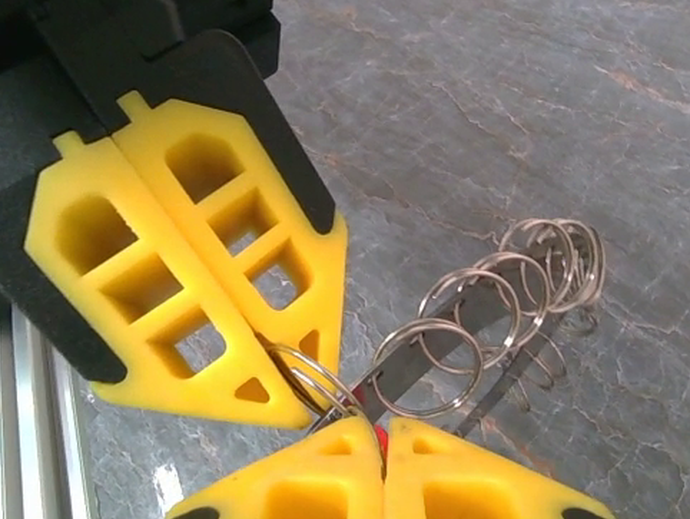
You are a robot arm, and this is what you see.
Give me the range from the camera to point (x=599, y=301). 28 centimetres
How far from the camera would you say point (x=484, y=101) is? 38 centimetres
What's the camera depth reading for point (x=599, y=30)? 40 centimetres
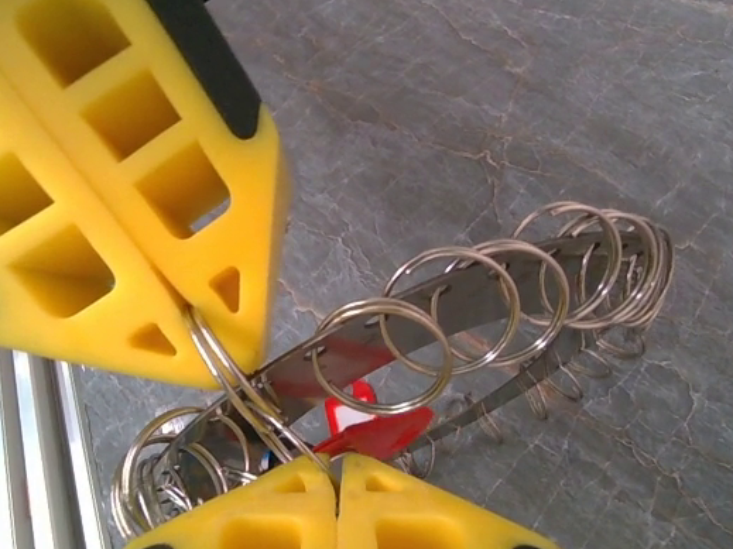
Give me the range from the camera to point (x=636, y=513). 20 centimetres
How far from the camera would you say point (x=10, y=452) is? 26 centimetres
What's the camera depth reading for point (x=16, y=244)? 7 centimetres
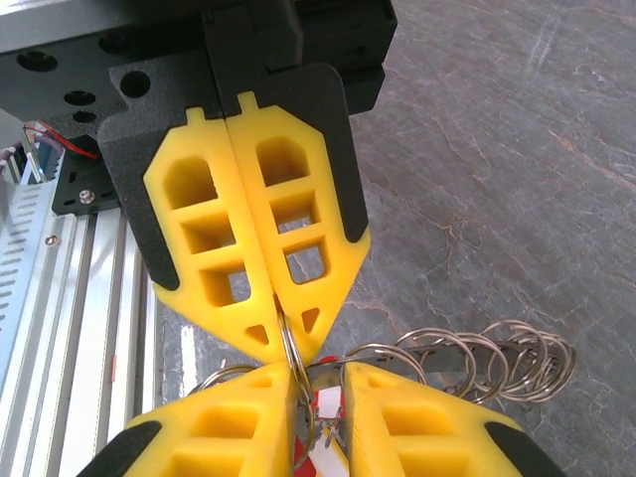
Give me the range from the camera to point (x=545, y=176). 35 centimetres
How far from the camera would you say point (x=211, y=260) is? 9 centimetres
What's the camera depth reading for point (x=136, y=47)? 8 centimetres
